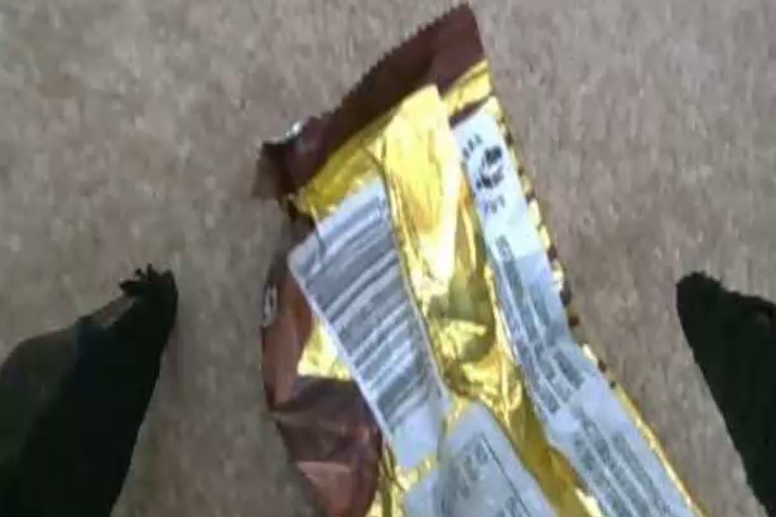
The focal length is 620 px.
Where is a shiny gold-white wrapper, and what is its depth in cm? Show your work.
Pixel: (477, 407)
Endpoints: (320, 507), (605, 362)
Span in the image = √((605 - 320)² + (507 - 362)²) = 320 px
Physical span ≈ 7.2 cm
Distance = focal length × physical span / span in the image = 620 × 7.2 / 320 = 13.9 cm
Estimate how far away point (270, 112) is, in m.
0.153
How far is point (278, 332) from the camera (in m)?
0.126
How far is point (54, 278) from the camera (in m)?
0.125
